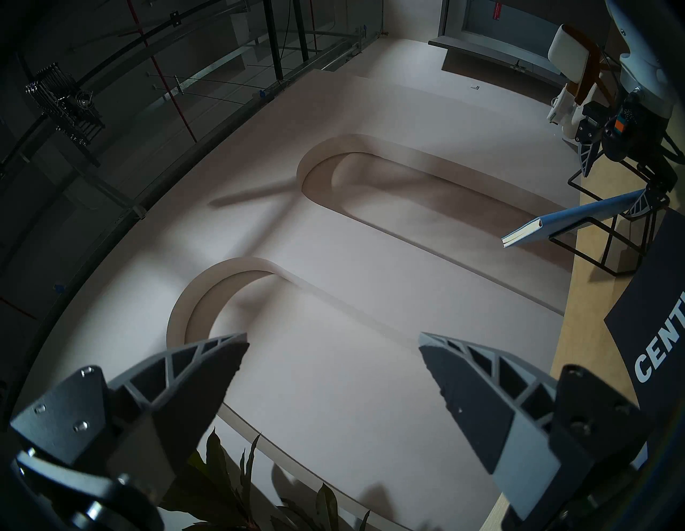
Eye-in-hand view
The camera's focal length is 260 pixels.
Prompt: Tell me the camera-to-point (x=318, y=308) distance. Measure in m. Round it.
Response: 1.6

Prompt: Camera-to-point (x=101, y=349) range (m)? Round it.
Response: 1.3

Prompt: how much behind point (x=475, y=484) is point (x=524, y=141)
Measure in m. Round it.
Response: 0.8

